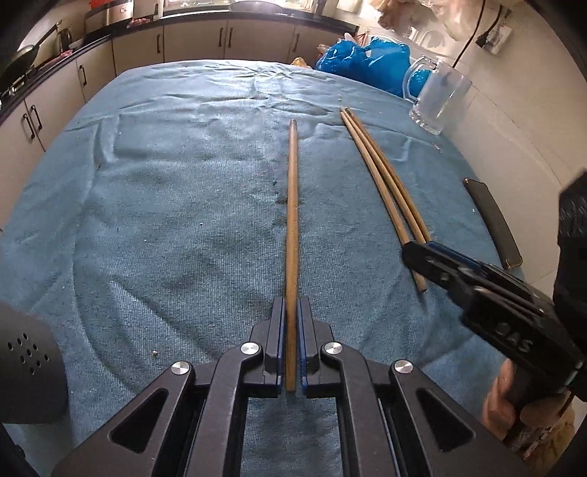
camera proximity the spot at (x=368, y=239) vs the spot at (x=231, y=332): The spot at (x=231, y=332)
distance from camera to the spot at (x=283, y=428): 9.3 cm
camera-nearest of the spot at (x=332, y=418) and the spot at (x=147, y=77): The spot at (x=332, y=418)
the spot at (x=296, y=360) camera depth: 11.7 cm
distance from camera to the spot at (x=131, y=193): 13.9 cm
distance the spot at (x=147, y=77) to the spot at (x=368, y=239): 42.3 cm
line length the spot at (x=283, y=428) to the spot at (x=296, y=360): 4.2 cm
